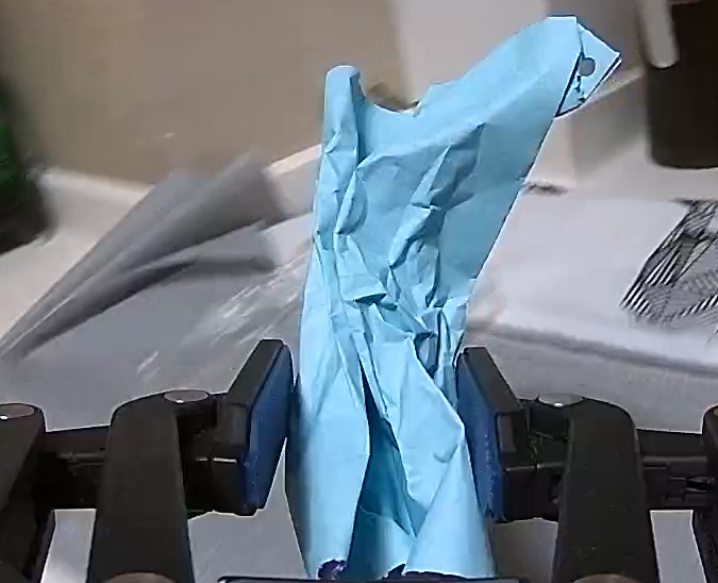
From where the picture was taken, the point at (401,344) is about 138 millimetres away.
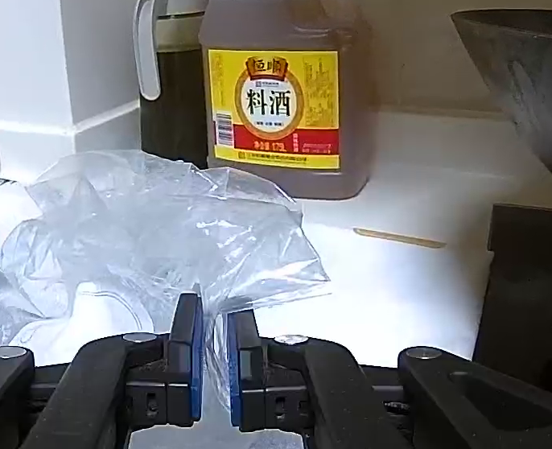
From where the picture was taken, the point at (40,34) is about 499 millimetres away.
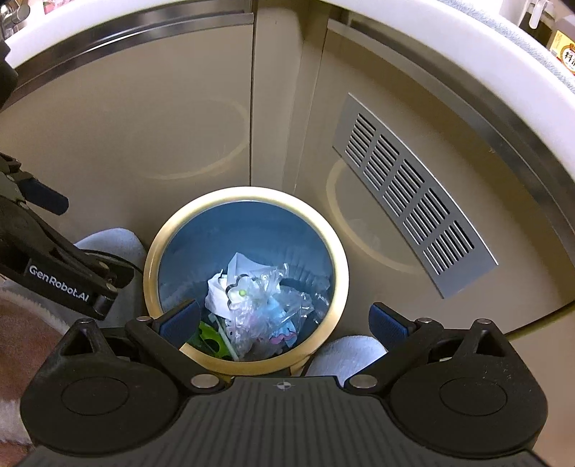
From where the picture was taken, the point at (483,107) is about 131 millimetres away.
